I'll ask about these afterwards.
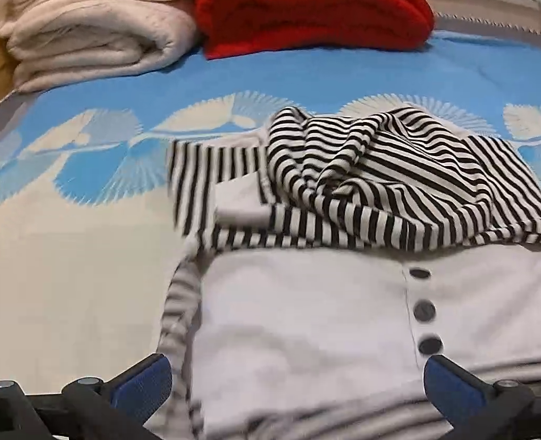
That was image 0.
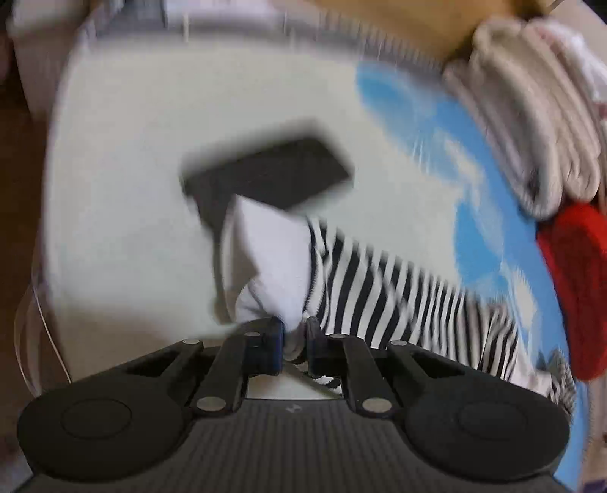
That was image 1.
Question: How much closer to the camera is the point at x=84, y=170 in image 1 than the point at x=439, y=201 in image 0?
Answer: 8.8 inches

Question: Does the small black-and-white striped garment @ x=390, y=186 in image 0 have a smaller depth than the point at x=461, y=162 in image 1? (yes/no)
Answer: Yes

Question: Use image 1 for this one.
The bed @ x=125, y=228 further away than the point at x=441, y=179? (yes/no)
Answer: No

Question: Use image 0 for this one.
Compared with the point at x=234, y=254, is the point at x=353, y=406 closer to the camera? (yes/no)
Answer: Yes

